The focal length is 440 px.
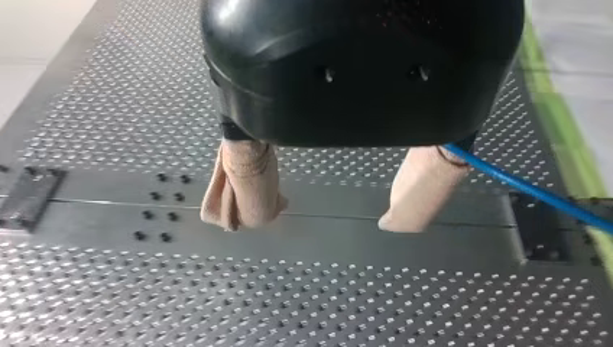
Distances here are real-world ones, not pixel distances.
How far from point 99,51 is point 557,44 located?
31.76 inches

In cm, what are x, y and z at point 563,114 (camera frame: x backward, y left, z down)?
(-66.8, -38.1, -10.9)

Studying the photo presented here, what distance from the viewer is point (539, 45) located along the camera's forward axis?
0.789m

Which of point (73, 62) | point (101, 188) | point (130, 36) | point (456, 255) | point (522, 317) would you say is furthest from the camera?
point (130, 36)

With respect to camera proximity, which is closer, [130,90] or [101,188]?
[101,188]

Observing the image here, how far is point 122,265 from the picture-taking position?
1.610 feet

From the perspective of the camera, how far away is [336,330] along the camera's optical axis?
1.474ft

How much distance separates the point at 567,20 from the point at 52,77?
3.045 feet

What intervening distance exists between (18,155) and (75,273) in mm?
224

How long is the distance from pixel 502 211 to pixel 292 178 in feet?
0.876

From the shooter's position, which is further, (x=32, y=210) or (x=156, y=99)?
(x=156, y=99)

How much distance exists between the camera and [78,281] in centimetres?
47.9

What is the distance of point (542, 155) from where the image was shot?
61.2cm

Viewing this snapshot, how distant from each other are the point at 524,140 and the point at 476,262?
9.03 inches

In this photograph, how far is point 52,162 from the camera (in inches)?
23.07

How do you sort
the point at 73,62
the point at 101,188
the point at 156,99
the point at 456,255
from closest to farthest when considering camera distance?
the point at 456,255 → the point at 101,188 → the point at 156,99 → the point at 73,62

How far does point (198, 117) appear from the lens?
25.60 inches

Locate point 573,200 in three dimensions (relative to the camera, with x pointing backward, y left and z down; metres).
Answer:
(-0.562, -0.334, 0.017)

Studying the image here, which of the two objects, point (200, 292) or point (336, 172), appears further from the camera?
point (336, 172)

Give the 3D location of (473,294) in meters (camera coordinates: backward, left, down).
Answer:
(-0.477, -0.175, 0.116)

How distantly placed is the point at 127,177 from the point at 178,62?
0.254 m

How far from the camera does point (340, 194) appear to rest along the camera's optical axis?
0.562m

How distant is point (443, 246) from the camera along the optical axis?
1.688 feet
